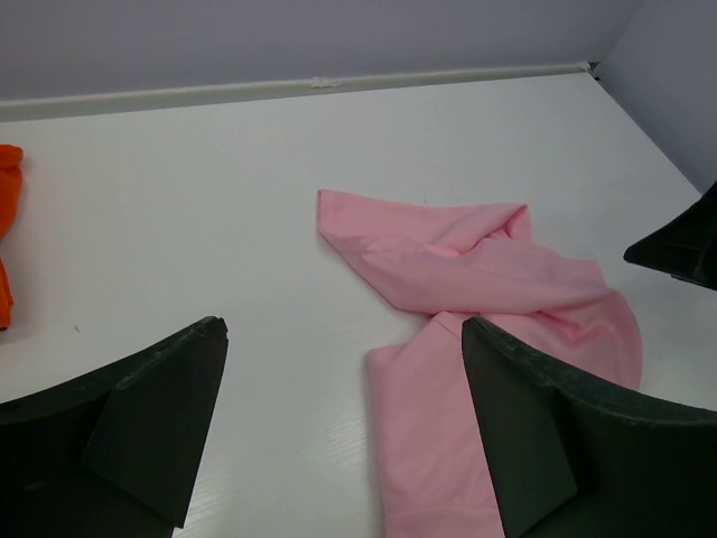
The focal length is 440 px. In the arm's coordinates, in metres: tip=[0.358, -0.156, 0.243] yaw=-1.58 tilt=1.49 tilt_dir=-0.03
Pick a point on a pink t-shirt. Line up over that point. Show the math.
Pink t-shirt: pixel (482, 280)
Where the gripper would land: (288, 461)
Offset right in the image ≈ 0.168 m
Offset up in the image ≈ 0.166 m
Image right, in the arm's axes = (cos(yaw), sin(yaw)) = (cos(-1.58), sin(-1.58)) = (-0.009, -1.000)
Image up, in the arm's axes = (-sin(yaw), cos(yaw)) = (1.000, -0.009)
Move = offset right × image right + offset up × image up = 0.168 × (-0.009, -1.000) + 0.166 × (1.000, -0.009) = (0.164, -0.169) m
Target = tip + move = (0.358, -0.156) + (0.164, -0.169) = (0.522, -0.325) m
Length of the move = √(0.164² + (-0.169)²) = 0.235 m
Lined up to begin with (within 0.02 m)? 0.235 ≥ 0.02, so no
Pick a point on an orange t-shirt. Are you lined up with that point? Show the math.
Orange t-shirt: pixel (5, 224)
Where the gripper would land: (288, 461)
Offset right in the image ≈ -0.253 m
Offset up in the image ≈ 0.170 m
Image right, in the arm's axes = (cos(yaw), sin(yaw)) = (cos(-1.58), sin(-1.58)) = (-0.009, -1.000)
Image up, in the arm's axes = (-sin(yaw), cos(yaw)) = (1.000, -0.009)
Move = offset right × image right + offset up × image up = -0.253 × (-0.009, -1.000) + 0.170 × (1.000, -0.009) = (0.172, 0.251) m
Target = tip + move = (0.358, -0.156) + (0.172, 0.251) = (0.530, 0.095) m
Length of the move = √(0.172² + 0.251²) = 0.304 m
Lined up (within 0.02 m)? 0.304 ≥ 0.02, so no
